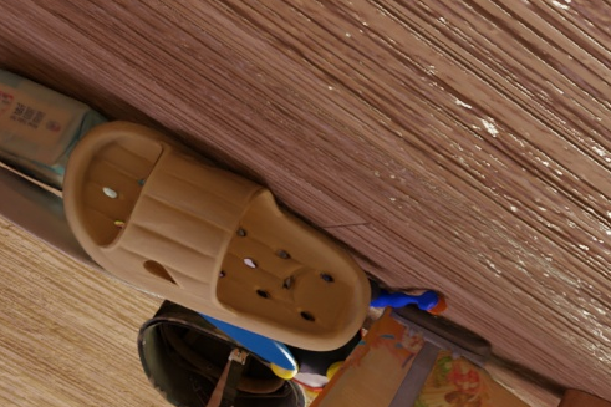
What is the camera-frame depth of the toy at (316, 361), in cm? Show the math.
Opposite edges: (290, 353), (362, 334)
Actual size parallel to the image plane ≈ 8.1 cm
Size in pixels = √((362 − 290)² + (353 − 334)²) = 74 px
Focal length ≈ 1140 px
Depth = focal length × actual size / size in pixels = 1140 × 8.1 / 74 = 124.8 cm
